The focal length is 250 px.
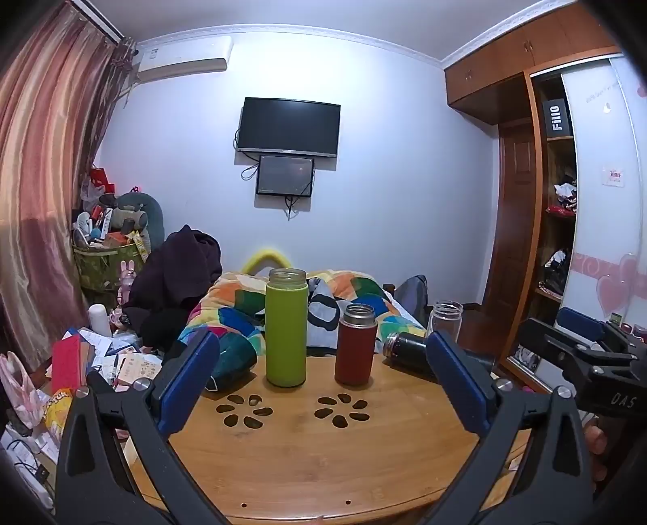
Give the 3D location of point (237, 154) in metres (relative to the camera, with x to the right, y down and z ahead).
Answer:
(-0.654, -0.811, 1.683)

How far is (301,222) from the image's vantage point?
6.209 ft

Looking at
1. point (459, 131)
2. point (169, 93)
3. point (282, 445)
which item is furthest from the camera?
point (459, 131)

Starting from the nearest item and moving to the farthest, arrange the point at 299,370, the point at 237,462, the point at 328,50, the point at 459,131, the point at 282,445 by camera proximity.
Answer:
the point at 237,462 → the point at 282,445 → the point at 299,370 → the point at 328,50 → the point at 459,131

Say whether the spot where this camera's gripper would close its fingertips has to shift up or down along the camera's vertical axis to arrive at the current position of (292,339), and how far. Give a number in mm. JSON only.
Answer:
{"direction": "down", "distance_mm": 81}

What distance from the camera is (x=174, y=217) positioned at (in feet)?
5.547

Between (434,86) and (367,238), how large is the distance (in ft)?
5.539

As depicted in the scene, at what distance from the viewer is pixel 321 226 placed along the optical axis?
1924mm

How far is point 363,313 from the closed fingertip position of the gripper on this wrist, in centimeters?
24.3

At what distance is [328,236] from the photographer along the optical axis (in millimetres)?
1950

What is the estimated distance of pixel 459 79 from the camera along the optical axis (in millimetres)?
1590

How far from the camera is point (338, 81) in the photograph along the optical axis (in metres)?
1.669

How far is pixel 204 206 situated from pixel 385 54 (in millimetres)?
2109

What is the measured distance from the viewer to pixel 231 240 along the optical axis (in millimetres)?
1826

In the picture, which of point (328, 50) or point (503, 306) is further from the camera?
point (503, 306)

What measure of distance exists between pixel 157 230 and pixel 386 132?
199.0 centimetres

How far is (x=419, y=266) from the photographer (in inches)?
84.54

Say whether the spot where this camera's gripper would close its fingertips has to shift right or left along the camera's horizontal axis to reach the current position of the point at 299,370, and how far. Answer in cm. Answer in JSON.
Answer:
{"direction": "left", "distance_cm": 3.7}

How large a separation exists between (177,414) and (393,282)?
2.180 meters

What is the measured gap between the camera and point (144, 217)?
1476mm

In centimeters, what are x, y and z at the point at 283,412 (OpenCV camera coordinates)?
(-5.6, 21.0, 29.6)

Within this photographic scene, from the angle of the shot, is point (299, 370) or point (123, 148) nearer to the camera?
point (299, 370)

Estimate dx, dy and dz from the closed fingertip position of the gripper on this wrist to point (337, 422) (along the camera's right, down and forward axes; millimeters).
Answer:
(18, 181, 151)

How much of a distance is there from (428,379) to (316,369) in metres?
0.204

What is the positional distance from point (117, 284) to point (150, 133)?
48.84 inches

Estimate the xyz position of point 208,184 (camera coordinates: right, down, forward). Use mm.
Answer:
(-882, -583, 1694)

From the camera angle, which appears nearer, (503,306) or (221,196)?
(221,196)
